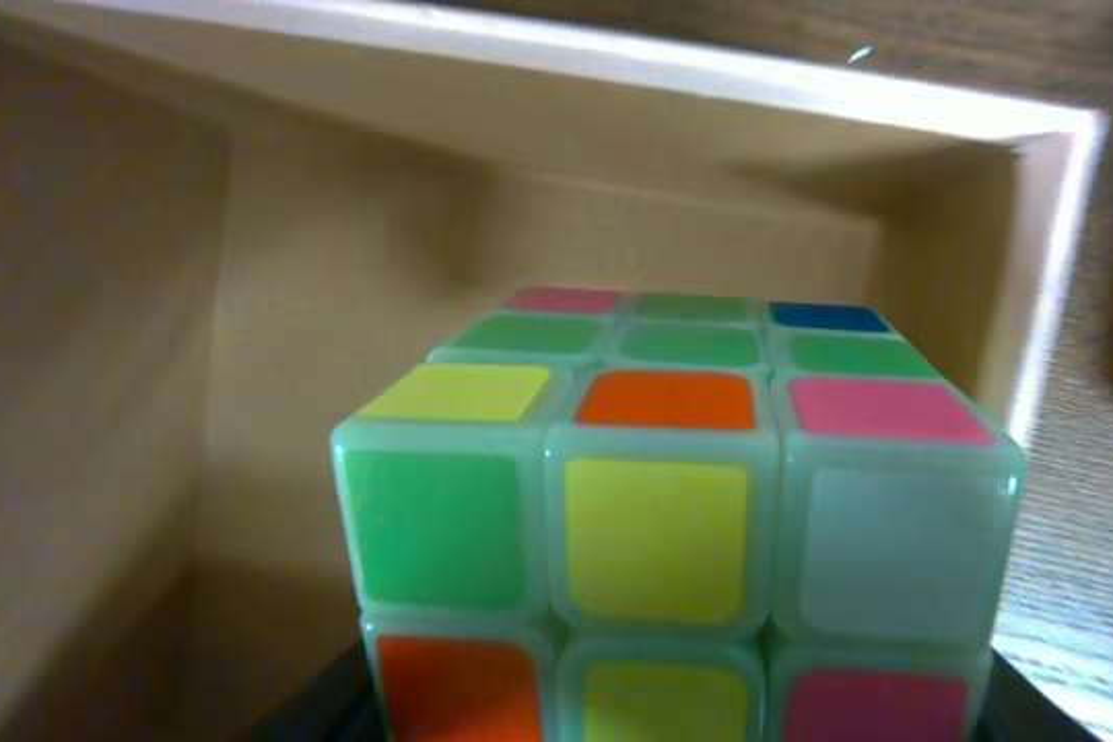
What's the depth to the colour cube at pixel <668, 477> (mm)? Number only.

53

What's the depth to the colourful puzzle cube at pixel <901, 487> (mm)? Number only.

52

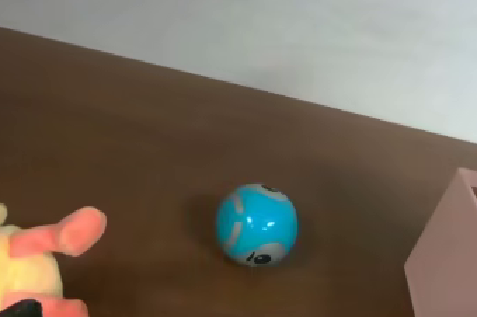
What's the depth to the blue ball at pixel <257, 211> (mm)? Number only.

313

